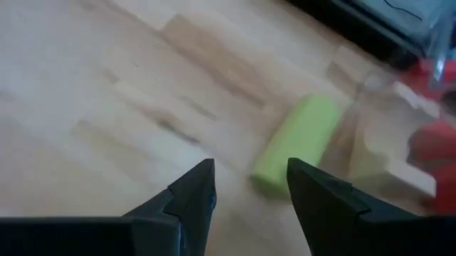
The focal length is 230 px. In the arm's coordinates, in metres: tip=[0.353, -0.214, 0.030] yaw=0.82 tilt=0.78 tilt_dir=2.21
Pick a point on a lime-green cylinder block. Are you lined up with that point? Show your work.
Lime-green cylinder block: pixel (299, 142)
Going straight down, the gripper lands at: (239, 181)
Gap right in the picture: about 0.031 m
Gap up in the picture: about 0.019 m
Picture right, in the arm's axes = (cos(yaw), sin(yaw)) = (cos(0.82), sin(0.82)) = (0.682, 0.731)
Picture up, in the arm's axes = (-sin(yaw), cos(yaw)) = (-0.731, 0.682)
Move = gap right * picture right + gap up * picture up = 0.031 * (0.682, 0.731) + 0.019 * (-0.731, 0.682) = (0.007, 0.036) m
Goal = tip + move = (0.353, -0.214) + (0.007, 0.036) = (0.360, -0.178) m
Length of the move = sqrt(0.007^2 + 0.036^2) = 0.037 m
Lined up (within 0.02 m)? 0.037 >= 0.02, so no
